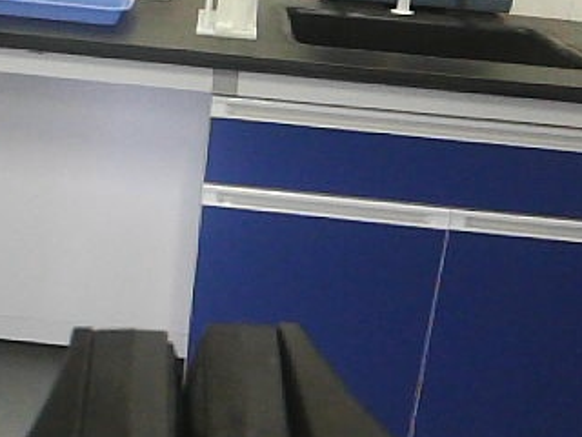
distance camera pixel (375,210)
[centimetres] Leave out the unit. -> 145
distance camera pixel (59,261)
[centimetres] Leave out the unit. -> 184
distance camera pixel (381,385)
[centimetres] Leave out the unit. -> 156
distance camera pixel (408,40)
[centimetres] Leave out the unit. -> 185
